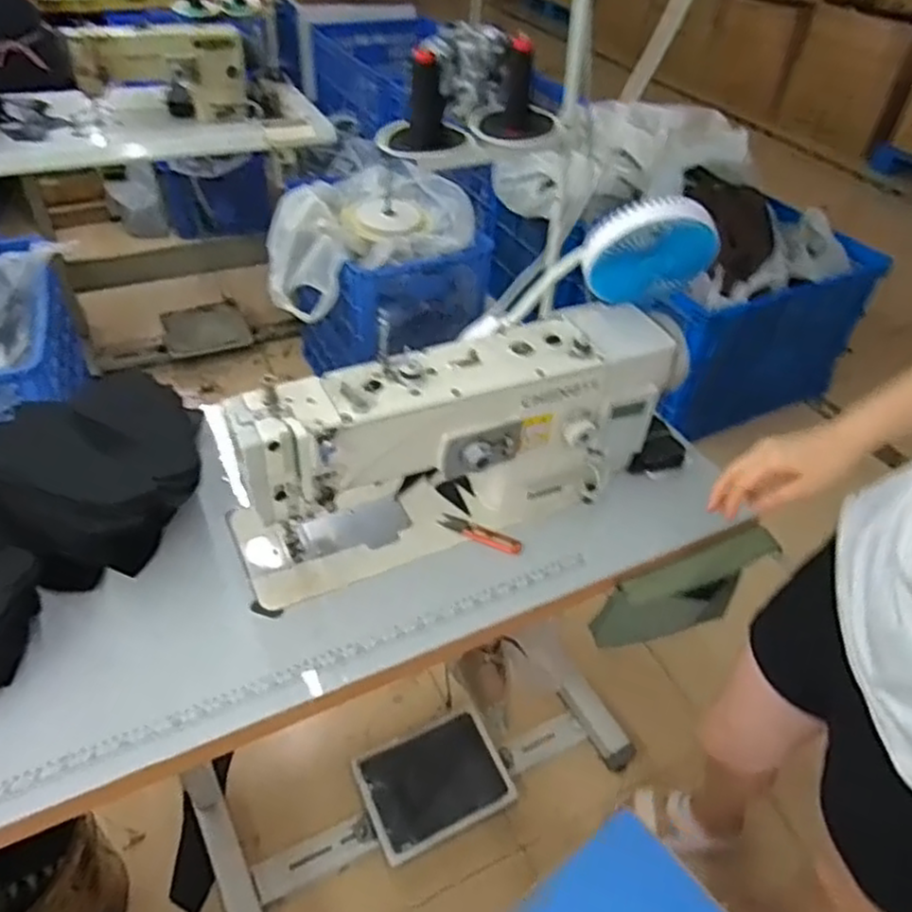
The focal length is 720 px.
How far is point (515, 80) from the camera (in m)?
0.91
